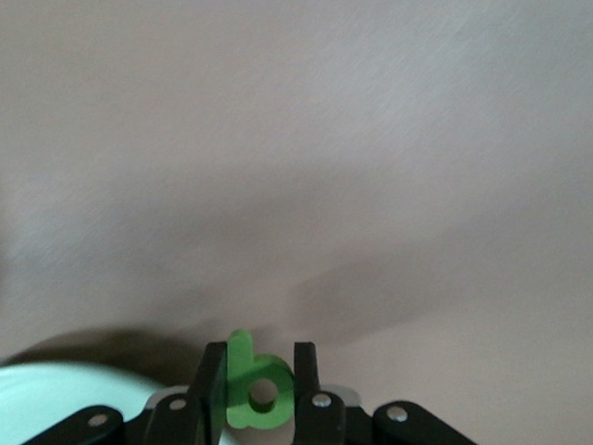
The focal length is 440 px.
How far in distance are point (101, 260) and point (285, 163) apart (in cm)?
9.7

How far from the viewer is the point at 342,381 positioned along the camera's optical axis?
0.693 feet

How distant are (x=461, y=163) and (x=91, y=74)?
16.9cm

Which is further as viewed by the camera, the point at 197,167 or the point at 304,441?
the point at 197,167

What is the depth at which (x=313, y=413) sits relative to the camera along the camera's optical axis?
11.3 cm

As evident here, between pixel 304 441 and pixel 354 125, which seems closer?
pixel 304 441

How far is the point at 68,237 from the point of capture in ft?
0.669

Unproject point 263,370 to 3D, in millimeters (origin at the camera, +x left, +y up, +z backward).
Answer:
(11, -49, -149)

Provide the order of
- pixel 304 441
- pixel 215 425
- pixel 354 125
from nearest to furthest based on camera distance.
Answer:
pixel 304 441
pixel 215 425
pixel 354 125

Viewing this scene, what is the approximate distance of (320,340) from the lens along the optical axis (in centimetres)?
20.8

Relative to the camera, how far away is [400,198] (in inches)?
7.76

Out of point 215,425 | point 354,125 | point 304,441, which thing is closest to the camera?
point 304,441

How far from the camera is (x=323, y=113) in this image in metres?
0.192

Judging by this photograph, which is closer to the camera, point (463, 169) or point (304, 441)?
point (304, 441)

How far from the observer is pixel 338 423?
0.109 m

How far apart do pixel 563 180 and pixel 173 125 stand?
0.574ft

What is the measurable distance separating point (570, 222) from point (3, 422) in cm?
28.0

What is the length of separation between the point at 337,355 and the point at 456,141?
0.112 m

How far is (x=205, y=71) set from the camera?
19.1 cm

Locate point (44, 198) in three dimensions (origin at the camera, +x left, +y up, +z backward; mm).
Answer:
(117, 11, -201)

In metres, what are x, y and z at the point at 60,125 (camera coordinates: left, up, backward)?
(0.107, 0.044, -0.196)

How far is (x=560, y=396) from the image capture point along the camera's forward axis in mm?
210

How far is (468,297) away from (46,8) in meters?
0.230
